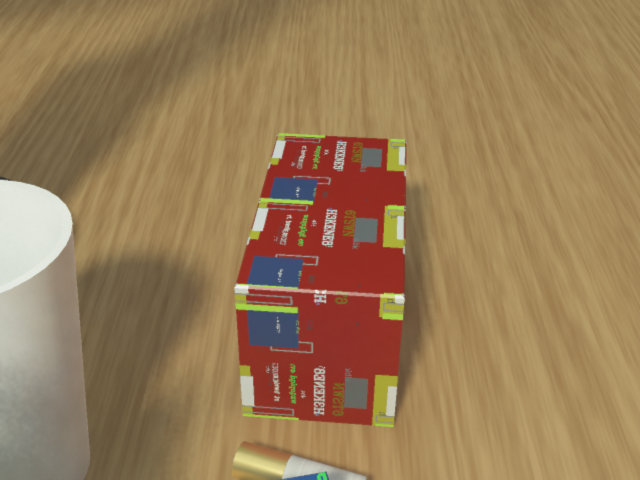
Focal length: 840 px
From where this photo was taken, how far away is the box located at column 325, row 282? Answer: 31.0 cm
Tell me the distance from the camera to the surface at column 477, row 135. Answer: 55.2 cm
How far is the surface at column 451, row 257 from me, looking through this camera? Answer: 44.1 cm
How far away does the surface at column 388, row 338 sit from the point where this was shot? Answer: 31.6 cm
